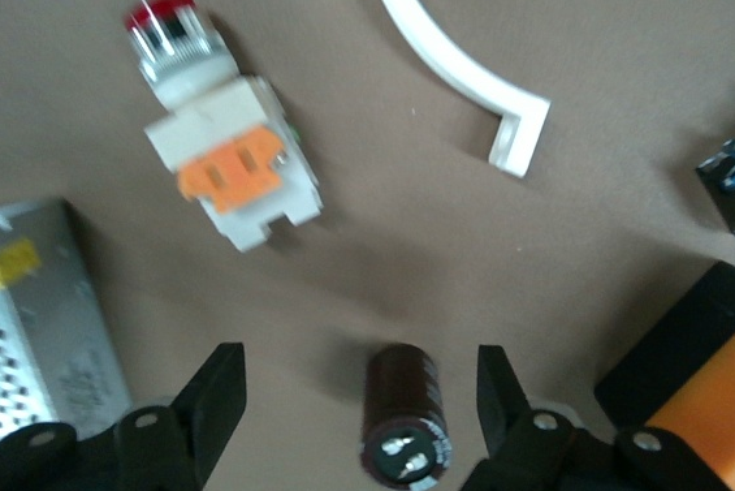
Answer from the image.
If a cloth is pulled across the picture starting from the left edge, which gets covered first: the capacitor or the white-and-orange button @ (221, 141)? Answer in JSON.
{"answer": "the white-and-orange button"}

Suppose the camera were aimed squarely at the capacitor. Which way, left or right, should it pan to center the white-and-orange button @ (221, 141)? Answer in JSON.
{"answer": "left"}

